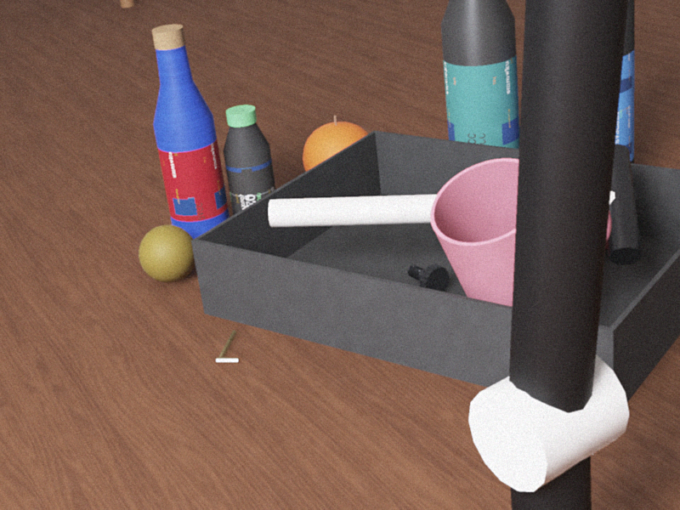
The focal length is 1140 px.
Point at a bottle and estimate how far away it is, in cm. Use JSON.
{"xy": [246, 159], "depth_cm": 115.9}
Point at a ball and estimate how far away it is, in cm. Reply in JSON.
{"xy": [167, 253], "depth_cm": 109.0}
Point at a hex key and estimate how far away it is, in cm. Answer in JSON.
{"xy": [225, 350], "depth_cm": 98.3}
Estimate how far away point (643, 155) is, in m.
1.291
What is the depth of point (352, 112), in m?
1.539
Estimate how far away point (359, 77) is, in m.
1.681
